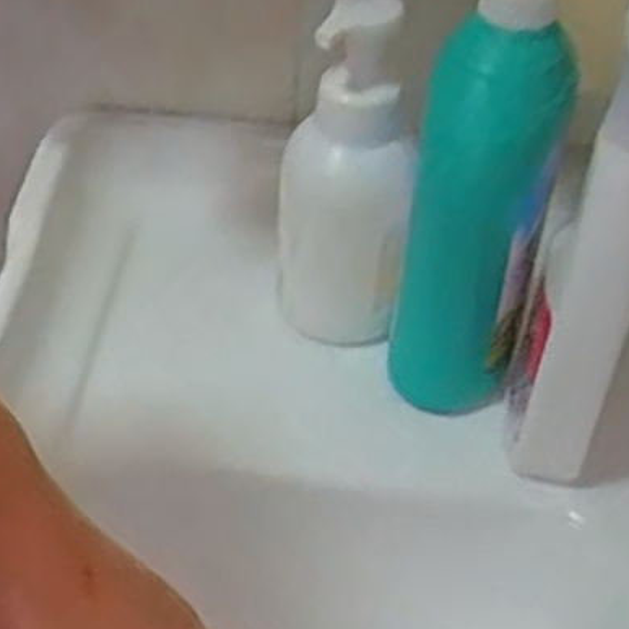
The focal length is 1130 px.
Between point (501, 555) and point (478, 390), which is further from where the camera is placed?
point (478, 390)

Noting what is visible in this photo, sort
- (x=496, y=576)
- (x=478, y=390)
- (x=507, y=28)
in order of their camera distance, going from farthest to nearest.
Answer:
(x=478, y=390) → (x=496, y=576) → (x=507, y=28)

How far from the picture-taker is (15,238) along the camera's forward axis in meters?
0.71

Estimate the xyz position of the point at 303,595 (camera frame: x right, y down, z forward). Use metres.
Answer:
(-0.006, 0.160, 0.636)

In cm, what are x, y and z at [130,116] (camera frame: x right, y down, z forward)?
(-12.3, -13.2, 76.8)

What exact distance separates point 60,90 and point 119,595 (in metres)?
0.49

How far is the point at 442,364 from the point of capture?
0.68 m

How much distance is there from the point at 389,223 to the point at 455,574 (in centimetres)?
19.2

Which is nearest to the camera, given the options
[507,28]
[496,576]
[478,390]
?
[507,28]

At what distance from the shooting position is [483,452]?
0.62m

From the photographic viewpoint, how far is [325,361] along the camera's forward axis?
0.68 meters

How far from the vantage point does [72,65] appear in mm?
774

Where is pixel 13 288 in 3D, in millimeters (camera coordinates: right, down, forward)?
(-188, -16, 702)

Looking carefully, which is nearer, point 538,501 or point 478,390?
point 538,501

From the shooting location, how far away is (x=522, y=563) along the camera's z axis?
1.905 ft

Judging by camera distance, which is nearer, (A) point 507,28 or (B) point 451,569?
(A) point 507,28

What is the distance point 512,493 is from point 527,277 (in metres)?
0.11

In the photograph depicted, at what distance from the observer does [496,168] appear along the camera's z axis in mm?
592

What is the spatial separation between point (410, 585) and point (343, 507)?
0.185ft

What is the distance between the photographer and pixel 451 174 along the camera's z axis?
0.63 meters

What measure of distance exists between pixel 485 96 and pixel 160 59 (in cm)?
27.7

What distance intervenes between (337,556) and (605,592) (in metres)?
0.15

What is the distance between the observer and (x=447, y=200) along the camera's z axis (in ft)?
2.10
